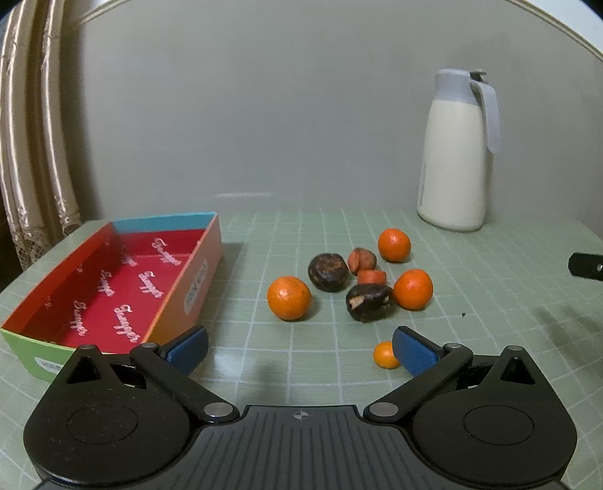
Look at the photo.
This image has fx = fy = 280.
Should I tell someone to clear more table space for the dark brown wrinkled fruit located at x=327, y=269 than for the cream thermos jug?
no

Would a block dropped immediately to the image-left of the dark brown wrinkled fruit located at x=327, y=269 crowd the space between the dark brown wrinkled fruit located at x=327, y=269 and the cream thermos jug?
no

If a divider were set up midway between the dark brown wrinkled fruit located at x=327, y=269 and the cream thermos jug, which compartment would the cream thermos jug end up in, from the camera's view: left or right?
right

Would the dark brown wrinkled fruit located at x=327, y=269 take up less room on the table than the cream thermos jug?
yes

